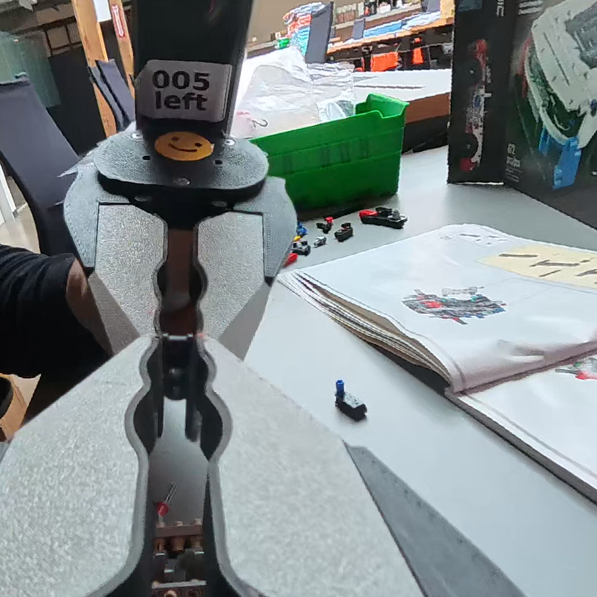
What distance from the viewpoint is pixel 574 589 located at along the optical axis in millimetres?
213

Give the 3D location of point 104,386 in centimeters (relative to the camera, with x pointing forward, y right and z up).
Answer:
(10.3, -4.0, -1.8)

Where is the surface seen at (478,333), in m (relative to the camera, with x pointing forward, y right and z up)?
(0.372, 0.104, -0.026)

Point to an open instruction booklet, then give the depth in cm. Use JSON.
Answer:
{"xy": [583, 376], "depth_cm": 33.9}

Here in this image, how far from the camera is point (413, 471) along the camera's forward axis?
0.919 feet

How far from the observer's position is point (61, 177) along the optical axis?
5.616 feet

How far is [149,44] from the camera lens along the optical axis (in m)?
0.222

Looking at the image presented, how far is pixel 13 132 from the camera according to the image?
1568mm

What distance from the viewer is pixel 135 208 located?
0.212m

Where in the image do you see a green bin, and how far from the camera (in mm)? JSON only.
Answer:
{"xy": [330, 158], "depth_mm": 733}

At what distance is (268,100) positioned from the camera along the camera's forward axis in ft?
2.715

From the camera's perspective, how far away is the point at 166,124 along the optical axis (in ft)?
0.837
